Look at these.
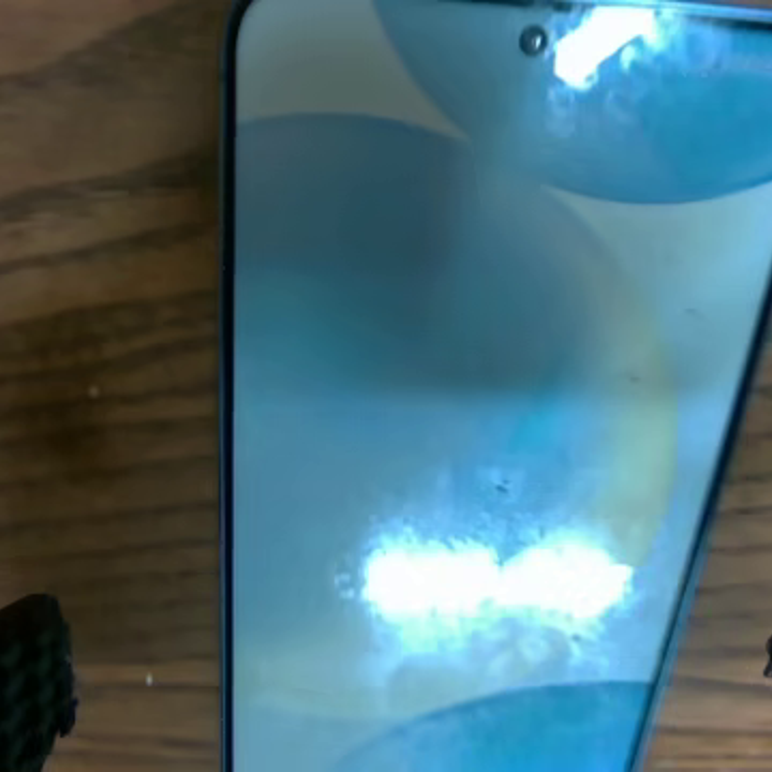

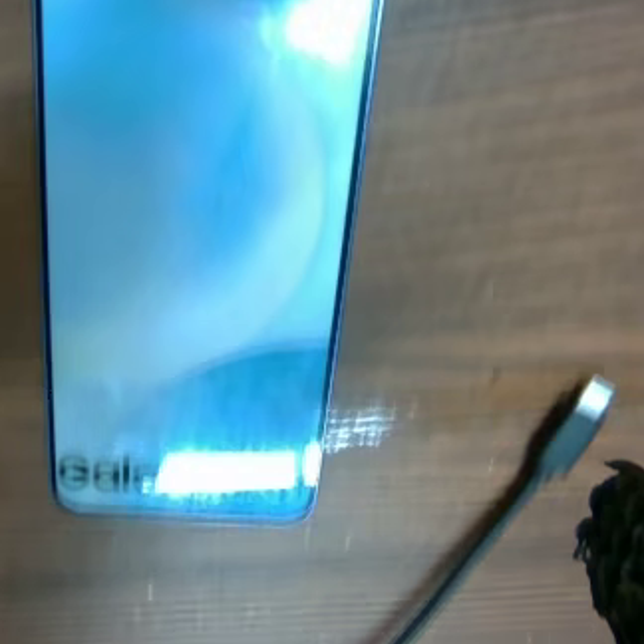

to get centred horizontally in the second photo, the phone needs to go right.
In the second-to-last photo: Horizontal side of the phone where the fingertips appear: left
